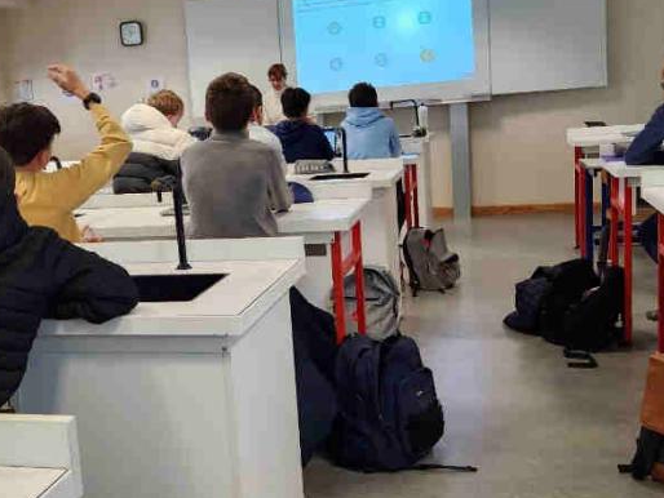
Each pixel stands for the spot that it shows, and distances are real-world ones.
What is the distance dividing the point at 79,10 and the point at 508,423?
7.47 m

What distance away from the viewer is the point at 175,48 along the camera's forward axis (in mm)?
8781

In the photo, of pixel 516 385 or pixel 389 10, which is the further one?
pixel 389 10

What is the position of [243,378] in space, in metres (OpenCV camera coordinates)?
(-0.18, 0.25, 1.64)

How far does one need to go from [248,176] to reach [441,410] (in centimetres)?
100

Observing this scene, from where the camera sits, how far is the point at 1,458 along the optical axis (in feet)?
3.30

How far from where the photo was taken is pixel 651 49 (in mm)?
7908

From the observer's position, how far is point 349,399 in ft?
9.01

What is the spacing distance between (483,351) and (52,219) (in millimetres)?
2201

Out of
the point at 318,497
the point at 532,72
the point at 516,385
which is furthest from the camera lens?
the point at 532,72

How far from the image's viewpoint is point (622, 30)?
791 centimetres

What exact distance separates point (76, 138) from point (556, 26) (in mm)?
5173

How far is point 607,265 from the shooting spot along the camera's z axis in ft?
14.2

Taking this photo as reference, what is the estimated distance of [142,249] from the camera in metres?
2.11

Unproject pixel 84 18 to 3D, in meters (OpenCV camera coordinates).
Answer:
(-2.72, -2.54, 8.91)

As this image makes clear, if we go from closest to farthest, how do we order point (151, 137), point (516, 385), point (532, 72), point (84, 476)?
1. point (84, 476)
2. point (516, 385)
3. point (151, 137)
4. point (532, 72)

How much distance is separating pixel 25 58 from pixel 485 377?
24.3ft

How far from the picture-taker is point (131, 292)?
1552 mm

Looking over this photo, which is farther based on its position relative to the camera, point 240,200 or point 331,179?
point 331,179

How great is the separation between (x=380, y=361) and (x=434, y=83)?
5824 millimetres

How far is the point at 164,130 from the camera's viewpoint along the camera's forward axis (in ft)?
14.0

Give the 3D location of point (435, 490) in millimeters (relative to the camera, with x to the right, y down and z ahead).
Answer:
(304, 724, 2588)
